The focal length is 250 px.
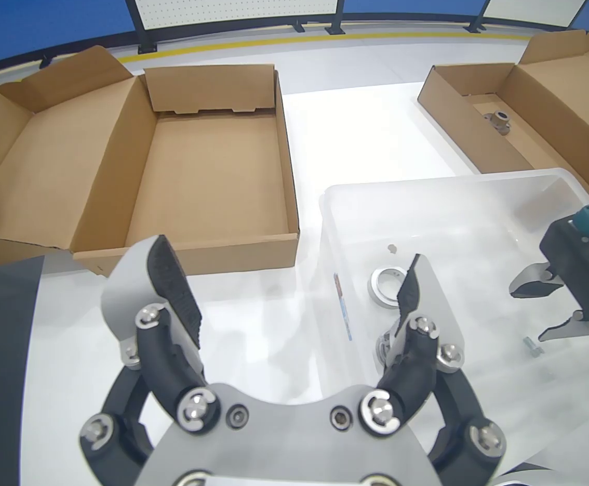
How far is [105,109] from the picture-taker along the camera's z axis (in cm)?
31.3

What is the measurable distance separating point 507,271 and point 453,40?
2.20 meters

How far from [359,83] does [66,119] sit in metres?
1.42

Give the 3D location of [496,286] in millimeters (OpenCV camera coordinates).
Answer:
(238, 52, 301)

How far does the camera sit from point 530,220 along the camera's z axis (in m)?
0.34

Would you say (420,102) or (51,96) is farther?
(420,102)

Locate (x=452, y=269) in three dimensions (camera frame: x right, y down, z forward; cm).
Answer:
(18.8, 3.2, 30.7)

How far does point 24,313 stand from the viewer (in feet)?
0.77

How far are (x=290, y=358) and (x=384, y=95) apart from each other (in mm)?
488

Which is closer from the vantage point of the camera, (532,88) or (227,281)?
(227,281)

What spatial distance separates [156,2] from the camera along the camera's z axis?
1176mm

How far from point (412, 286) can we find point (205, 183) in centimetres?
30.7

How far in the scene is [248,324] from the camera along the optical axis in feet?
0.83

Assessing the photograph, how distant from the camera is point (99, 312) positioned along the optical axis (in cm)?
24.4

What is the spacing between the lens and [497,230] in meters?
0.34

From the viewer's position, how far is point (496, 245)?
0.33m

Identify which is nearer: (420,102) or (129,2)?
(420,102)
